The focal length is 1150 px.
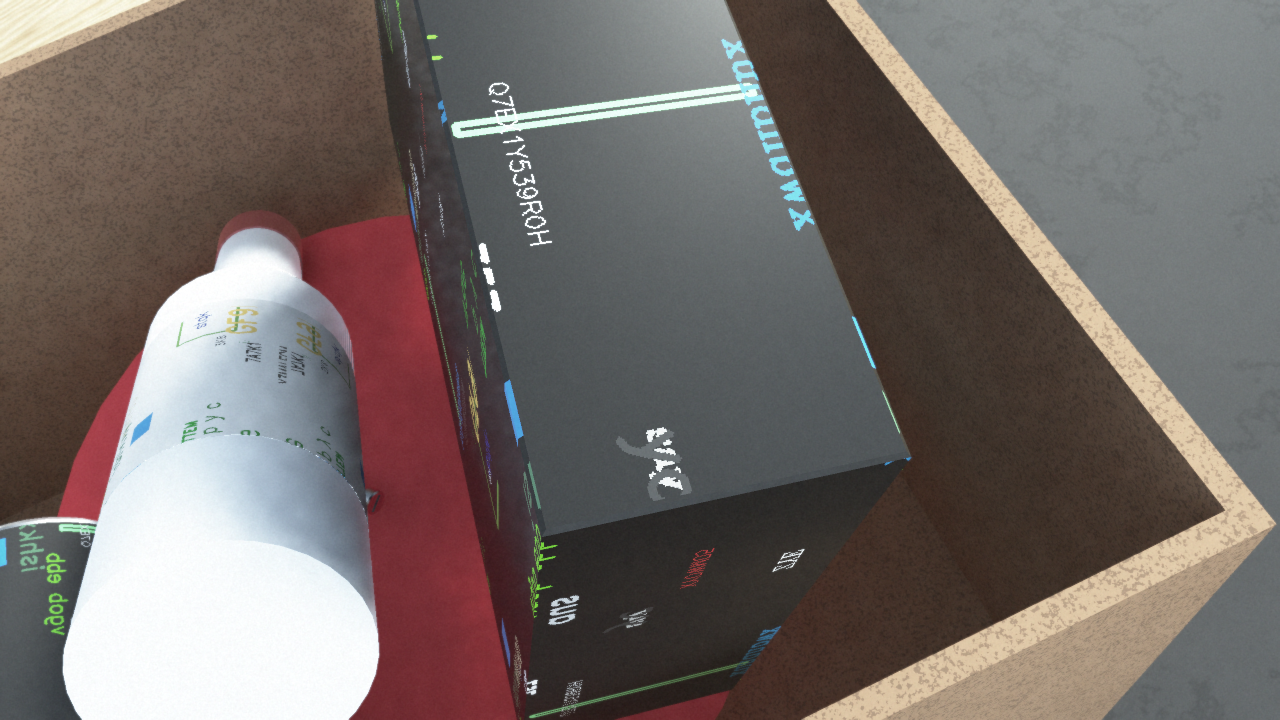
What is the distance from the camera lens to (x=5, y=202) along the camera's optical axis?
404mm

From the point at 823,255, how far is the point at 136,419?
0.578 feet

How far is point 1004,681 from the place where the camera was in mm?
254

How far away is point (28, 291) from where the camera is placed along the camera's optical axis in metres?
0.440

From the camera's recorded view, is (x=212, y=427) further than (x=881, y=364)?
No

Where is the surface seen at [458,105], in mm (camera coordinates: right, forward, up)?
(-31, 197, 44)

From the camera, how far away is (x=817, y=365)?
0.180m

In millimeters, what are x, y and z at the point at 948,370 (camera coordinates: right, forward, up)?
(99, 368, -3)

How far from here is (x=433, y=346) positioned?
0.441 meters

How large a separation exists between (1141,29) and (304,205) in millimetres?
422

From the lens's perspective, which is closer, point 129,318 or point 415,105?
point 415,105

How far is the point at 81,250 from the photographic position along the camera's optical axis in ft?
1.427

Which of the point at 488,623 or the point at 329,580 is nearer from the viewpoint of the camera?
the point at 329,580

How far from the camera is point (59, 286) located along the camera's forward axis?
1.458 feet

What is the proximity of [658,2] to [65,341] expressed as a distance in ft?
1.160

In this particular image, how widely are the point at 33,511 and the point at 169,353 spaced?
30.6 cm

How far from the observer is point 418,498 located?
418 millimetres
